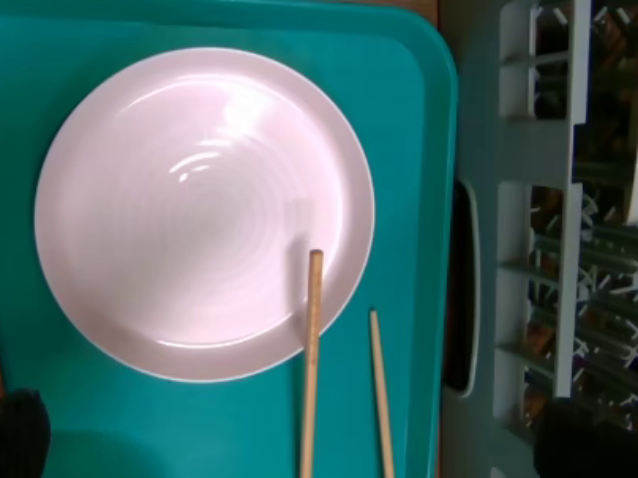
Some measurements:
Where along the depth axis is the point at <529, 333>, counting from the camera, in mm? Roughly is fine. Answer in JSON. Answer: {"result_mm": 313}
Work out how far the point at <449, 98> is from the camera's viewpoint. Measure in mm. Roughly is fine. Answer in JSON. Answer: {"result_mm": 324}
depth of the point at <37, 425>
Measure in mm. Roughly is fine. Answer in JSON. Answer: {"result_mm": 90}
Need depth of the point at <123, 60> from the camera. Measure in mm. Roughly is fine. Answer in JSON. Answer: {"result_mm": 268}
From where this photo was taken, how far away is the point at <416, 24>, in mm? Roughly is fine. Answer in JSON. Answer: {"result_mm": 306}
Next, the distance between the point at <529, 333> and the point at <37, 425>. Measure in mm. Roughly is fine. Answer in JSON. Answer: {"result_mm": 286}
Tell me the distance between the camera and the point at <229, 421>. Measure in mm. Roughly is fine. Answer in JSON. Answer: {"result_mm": 330}
